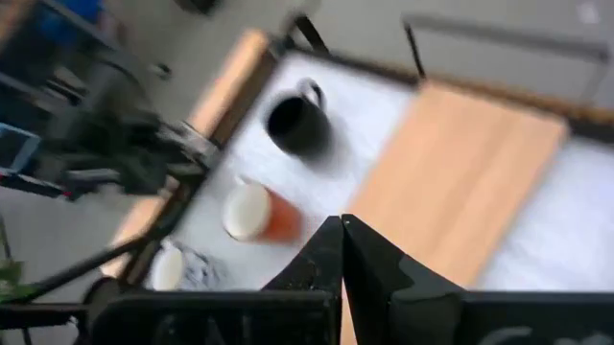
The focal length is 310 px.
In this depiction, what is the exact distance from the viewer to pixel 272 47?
2.452 ft

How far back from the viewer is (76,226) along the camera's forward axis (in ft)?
8.00

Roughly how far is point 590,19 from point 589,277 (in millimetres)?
1391

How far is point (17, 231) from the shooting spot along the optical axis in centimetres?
290.2

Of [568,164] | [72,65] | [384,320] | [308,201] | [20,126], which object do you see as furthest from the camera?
[72,65]

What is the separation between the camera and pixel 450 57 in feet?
4.80

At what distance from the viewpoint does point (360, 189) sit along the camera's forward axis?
1.576 feet

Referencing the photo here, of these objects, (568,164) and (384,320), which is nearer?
(384,320)

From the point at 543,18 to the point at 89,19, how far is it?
3667mm

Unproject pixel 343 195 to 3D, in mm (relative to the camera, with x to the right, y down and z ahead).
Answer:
(62, 35, 541)

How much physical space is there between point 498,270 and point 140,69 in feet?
10.63

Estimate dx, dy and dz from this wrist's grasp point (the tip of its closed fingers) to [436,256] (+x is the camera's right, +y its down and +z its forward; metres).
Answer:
(0.155, 0.087, 0.290)

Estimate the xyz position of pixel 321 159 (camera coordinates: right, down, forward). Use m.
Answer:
(0.026, -0.029, 0.587)

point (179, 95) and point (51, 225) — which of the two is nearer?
point (179, 95)

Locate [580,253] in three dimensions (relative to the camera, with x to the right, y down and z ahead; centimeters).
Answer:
(32.6, 9.4, 36.6)

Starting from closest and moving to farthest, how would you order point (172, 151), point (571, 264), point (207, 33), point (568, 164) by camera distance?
point (571, 264) < point (568, 164) < point (172, 151) < point (207, 33)

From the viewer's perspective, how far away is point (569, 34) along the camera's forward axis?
1242 mm

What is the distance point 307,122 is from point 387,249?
17.45 inches

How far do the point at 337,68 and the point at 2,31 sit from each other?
2.37m

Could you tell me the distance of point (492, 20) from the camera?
4.658 ft

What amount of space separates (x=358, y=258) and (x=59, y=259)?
310.7 cm

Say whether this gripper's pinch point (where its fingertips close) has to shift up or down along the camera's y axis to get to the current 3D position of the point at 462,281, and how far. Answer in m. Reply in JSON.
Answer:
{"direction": "down", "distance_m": 0.111}

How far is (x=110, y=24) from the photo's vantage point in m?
3.27

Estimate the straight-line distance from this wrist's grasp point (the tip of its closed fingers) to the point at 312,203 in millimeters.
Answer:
459

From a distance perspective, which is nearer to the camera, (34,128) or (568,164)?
(568,164)

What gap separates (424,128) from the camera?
463 mm

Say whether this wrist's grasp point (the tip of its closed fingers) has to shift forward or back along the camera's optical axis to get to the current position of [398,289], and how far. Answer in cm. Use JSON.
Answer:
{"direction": "back", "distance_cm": 5.1}
